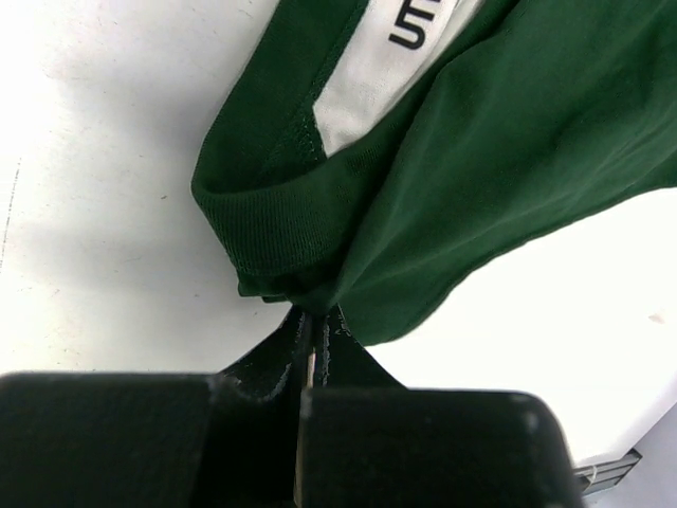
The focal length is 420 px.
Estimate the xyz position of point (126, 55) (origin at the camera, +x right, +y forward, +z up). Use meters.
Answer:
(-0.054, 0.104, 0.051)

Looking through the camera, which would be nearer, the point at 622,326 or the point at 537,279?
the point at 537,279

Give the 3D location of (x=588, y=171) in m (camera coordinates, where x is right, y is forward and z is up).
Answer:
(0.110, 0.179, 0.037)

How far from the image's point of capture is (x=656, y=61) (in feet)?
0.549

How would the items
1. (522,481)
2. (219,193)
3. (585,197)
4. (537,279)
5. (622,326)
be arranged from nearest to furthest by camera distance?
(522,481), (219,193), (585,197), (537,279), (622,326)

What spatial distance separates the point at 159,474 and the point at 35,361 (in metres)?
0.141

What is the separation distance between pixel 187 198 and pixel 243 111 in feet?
0.108

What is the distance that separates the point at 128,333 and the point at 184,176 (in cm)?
6.3

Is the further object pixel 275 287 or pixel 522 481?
pixel 275 287

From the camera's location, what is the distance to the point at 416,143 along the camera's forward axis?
13.5 cm

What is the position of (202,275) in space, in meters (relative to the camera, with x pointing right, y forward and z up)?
(-0.048, 0.148, -0.007)

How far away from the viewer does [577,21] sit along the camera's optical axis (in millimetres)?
146

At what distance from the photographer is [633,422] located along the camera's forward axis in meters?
0.550

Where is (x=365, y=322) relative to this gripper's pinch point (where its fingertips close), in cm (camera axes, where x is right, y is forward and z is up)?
(1.9, 3.4, -1.1)

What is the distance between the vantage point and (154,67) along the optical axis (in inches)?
4.26

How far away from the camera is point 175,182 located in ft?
0.414

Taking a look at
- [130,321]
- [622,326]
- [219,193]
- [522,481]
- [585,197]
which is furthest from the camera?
[622,326]

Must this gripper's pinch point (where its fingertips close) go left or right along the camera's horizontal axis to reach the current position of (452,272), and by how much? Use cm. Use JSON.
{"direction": "right", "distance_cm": 6.0}

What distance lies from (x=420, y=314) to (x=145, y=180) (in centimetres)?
13.4

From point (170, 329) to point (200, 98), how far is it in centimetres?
8.4

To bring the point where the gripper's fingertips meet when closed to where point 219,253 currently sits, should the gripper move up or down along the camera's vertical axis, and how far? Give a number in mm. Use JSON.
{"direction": "up", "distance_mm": 19}

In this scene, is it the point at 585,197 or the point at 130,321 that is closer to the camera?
the point at 130,321

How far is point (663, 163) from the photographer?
22.0cm

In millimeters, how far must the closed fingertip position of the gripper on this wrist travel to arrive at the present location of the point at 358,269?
20

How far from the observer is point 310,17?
11.4 centimetres

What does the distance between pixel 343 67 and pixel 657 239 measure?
0.283 meters

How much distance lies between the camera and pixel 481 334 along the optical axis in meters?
0.252
